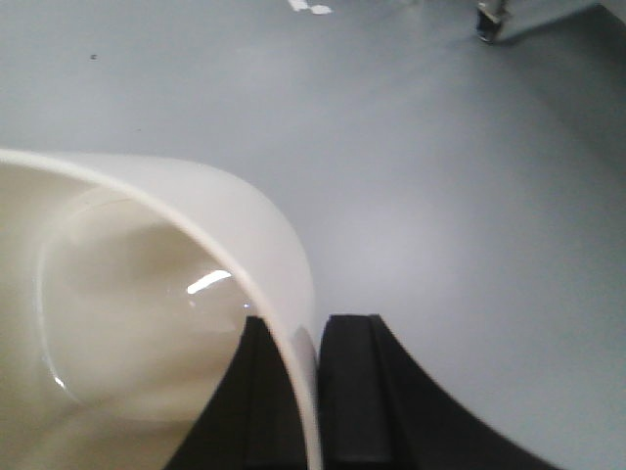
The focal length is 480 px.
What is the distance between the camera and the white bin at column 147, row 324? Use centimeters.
19.6
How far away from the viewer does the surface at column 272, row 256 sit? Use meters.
0.188
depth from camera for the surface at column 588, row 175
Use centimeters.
131.2
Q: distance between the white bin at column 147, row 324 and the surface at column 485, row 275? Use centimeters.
111.7
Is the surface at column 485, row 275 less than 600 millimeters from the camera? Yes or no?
no
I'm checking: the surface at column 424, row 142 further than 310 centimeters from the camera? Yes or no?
no
